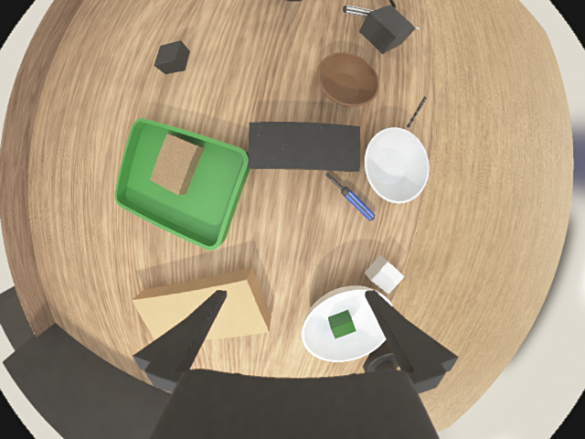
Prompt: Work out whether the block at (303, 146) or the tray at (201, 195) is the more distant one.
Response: the tray

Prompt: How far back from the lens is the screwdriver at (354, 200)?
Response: 29.2 centimeters

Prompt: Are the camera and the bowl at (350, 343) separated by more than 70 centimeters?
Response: no

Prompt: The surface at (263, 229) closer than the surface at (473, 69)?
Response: yes

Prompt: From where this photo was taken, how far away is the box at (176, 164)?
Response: 26.2 centimeters

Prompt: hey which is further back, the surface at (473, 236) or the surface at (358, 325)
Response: the surface at (473, 236)

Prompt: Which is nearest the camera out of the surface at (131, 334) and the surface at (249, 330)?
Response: the surface at (249, 330)

